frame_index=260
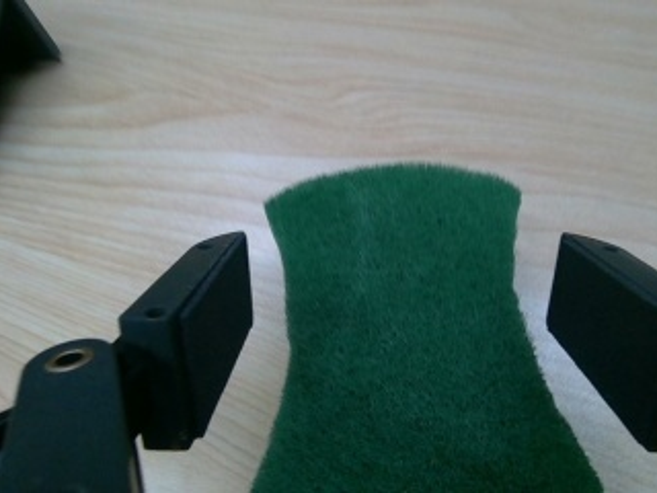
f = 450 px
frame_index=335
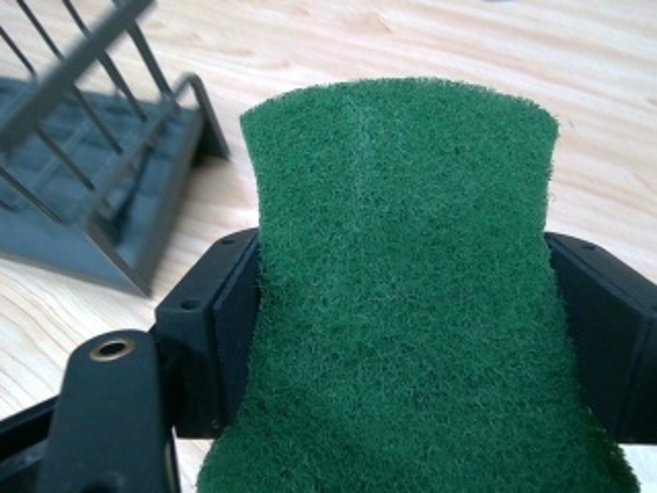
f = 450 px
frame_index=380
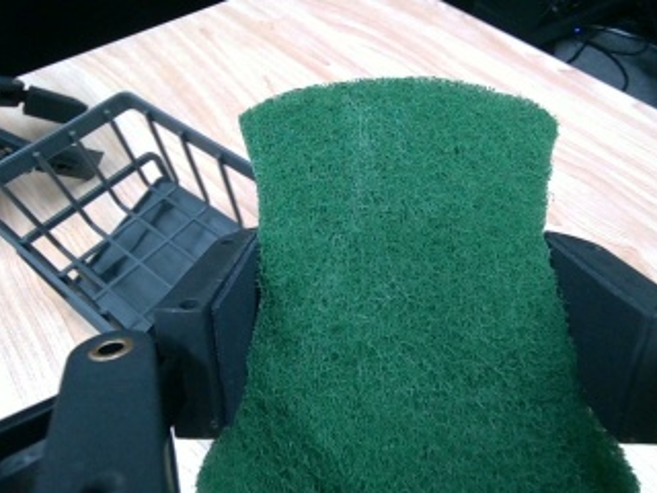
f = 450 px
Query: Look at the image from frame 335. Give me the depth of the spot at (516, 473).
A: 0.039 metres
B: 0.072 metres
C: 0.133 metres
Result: B
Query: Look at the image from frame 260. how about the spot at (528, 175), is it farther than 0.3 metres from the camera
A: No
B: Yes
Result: A
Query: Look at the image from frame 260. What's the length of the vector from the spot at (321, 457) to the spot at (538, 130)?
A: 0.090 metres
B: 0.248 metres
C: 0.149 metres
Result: C
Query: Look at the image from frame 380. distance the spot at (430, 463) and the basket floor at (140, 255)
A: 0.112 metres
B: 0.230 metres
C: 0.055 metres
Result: B
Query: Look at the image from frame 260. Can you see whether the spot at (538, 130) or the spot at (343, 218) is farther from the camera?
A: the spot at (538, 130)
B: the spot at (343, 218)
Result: A
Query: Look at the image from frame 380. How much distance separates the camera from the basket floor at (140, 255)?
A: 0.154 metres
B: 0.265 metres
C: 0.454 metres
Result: B
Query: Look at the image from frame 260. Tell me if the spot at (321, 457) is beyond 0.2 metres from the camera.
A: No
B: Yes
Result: A
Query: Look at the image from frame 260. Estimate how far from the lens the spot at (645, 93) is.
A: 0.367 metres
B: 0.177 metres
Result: B
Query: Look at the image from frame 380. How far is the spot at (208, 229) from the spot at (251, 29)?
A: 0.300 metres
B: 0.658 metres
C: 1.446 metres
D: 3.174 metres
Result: A
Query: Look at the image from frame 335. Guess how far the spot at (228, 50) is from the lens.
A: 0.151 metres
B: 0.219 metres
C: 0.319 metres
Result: C
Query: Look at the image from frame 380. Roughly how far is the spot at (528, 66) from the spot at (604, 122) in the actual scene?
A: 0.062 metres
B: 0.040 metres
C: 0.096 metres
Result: C
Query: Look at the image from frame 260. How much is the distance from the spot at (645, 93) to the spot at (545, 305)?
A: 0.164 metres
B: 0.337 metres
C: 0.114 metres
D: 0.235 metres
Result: C
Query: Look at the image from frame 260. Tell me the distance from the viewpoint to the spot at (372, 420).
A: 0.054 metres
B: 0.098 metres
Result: B
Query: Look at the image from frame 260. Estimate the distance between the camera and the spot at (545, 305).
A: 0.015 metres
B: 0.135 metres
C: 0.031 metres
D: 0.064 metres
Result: B
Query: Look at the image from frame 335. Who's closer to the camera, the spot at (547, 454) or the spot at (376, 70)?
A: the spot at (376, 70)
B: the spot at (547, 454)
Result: B
